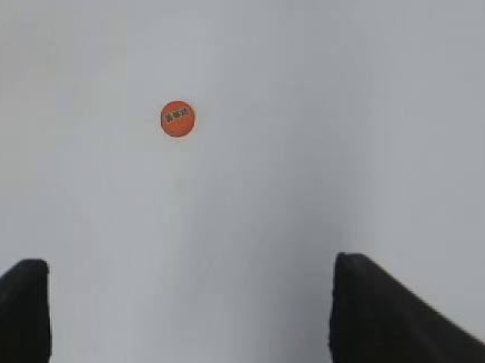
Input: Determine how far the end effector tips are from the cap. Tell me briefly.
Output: About 34.7 cm.
